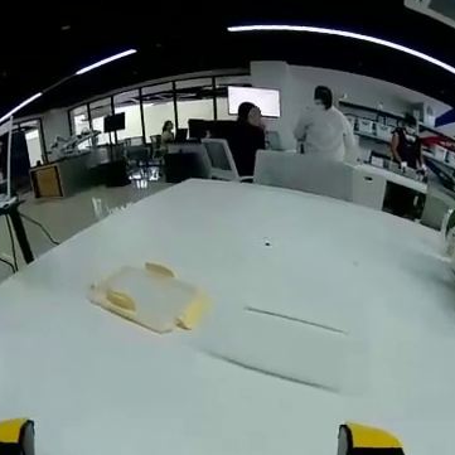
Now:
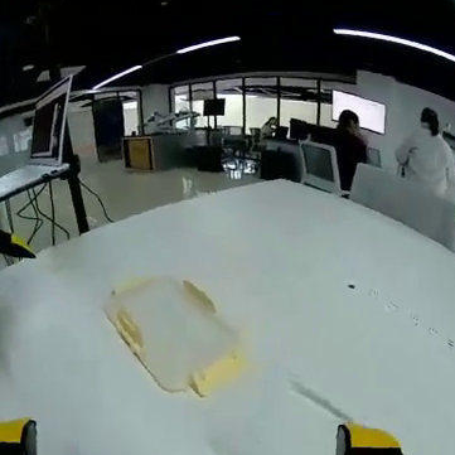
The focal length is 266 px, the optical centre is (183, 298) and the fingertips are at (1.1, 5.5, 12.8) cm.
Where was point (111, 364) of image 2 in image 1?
[109, 331]
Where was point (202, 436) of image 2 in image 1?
[195, 350]
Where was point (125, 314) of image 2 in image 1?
[115, 293]
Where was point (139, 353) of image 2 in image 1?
[131, 316]
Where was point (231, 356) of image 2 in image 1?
[198, 300]
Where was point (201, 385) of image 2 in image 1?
[185, 321]
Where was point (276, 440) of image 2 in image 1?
[249, 339]
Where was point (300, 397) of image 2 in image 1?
[256, 313]
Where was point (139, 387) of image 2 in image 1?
[140, 336]
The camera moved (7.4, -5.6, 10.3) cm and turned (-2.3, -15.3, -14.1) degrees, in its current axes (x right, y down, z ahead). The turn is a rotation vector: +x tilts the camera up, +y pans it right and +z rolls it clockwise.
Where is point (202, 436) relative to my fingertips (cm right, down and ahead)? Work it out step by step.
Match in image 1: (195, 350)
Lens distortion: too large to triangulate
Depth by eye ≈ 21.2 cm
Right of the camera ≈ 1.6 cm
Down from the camera ≈ 12.2 cm
Offset = (right, down, depth) − fingertips = (1.6, 12.2, 21.2) − (1.1, 5.5, 12.8) = (0.5, 6.7, 8.4) cm
Between the fingers? no
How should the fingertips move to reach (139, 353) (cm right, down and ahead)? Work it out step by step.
Match in image 1: (131, 316)
Lens distortion: small
Without the rotation = (131, 316) rotated by (2.3, 15.3, 14.1) degrees = (201, 301)
Shift in x = 201 − 139 = 62 px
Pixels from centre = 201 − 183 = 18 px
Depth = (focal length × move right − pixels from centre × move ahead) / shift = (266 × 7.4 − 18 × 10.3) / 62 = (1968.4 − 185.4) / 62 = 1783 / 62 = 28.8 cm
Right of the camera ≈ -4.9 cm
Down from the camera ≈ 6.1 cm
Offset = (right, down, depth) − fingertips = (-4.9, 6.1, 28.8) − (1.1, 5.5, 12.8) = (-6.0, 0.6, 16.0) cm
Between the fingers? no
